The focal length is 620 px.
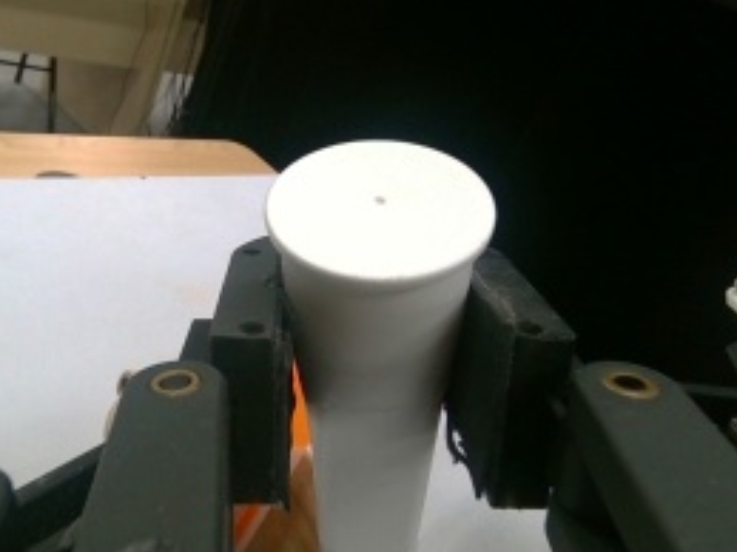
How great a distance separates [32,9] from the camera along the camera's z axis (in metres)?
1.41

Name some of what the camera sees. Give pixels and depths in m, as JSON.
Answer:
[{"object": "white flared plastic tube", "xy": [377, 322], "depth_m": 0.083}]

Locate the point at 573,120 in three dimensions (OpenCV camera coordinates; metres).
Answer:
(0.347, -0.266, 1.105)

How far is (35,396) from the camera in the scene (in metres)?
0.26

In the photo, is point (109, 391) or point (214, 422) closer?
point (214, 422)

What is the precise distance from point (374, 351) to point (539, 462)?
26mm

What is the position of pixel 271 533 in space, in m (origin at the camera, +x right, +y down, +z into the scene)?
(-0.034, 0.091, 0.214)

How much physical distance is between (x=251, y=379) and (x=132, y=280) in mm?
312

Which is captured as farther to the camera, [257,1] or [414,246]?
[257,1]

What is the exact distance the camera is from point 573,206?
1120mm

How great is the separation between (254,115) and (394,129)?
1.236 feet

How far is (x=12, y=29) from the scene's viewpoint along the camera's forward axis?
1.41m

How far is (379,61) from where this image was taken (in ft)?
4.16

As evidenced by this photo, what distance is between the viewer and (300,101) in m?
1.37

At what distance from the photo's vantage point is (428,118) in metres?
1.23

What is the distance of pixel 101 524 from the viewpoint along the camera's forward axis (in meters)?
0.05

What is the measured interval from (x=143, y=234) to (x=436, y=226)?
362mm

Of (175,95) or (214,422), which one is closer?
(214,422)
